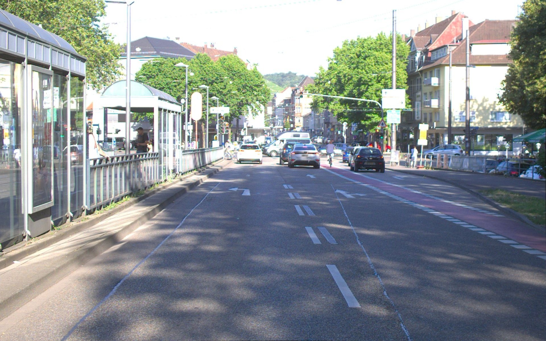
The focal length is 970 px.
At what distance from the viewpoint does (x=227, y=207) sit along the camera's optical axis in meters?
22.0

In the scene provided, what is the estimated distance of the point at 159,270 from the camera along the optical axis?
11694mm

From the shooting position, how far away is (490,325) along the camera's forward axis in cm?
834

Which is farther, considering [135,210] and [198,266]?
[135,210]

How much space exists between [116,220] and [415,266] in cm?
635

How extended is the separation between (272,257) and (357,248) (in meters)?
1.76

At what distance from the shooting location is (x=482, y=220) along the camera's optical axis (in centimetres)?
1969

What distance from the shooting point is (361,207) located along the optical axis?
75.3 ft

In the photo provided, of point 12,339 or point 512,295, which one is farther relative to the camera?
point 512,295

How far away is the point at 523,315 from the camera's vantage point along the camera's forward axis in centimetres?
887

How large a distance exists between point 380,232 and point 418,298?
275 inches

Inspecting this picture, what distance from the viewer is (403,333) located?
316 inches

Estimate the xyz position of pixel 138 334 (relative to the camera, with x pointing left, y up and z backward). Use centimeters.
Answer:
(107, -134, -784)

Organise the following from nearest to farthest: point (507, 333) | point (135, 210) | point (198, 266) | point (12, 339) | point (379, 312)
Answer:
point (12, 339) < point (507, 333) < point (379, 312) < point (198, 266) < point (135, 210)

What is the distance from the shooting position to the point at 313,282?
10846 millimetres

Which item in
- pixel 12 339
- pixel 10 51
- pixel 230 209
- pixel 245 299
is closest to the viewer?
pixel 12 339

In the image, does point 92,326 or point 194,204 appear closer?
point 92,326

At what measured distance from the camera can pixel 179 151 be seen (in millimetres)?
32178

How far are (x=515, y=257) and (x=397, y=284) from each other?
3299 millimetres

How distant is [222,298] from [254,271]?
2063 millimetres

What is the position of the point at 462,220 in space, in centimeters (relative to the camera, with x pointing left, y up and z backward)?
(-387, -108, -1965)

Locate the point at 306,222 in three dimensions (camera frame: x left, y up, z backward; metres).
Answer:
(-0.66, -1.04, -18.50)

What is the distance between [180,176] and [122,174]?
11.5 meters
